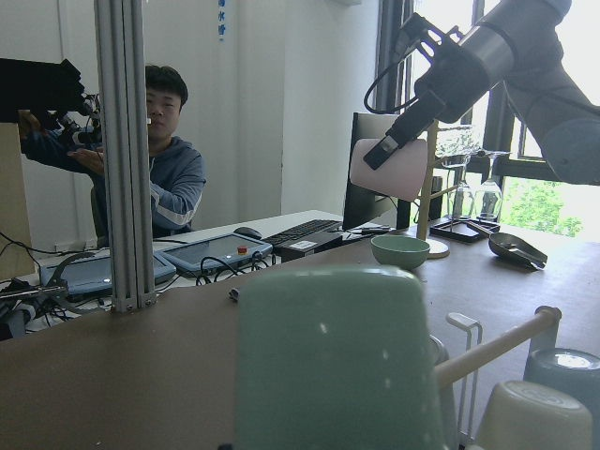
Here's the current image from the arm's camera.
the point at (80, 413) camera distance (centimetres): 48.3
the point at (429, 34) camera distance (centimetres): 51.4
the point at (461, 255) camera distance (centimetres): 113.1
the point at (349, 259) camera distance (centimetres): 105.5
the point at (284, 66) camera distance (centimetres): 251.5
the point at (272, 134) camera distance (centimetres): 265.5
